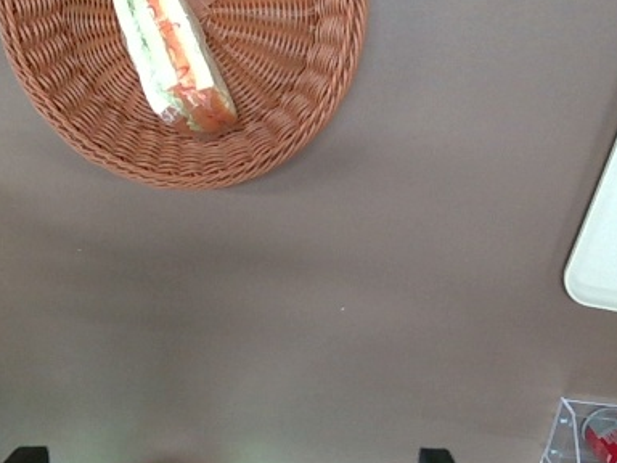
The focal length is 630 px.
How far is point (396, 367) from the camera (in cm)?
67.3
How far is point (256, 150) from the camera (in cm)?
55.2
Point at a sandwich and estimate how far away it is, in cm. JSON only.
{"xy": [179, 76], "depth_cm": 45.1}
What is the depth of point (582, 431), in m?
0.684
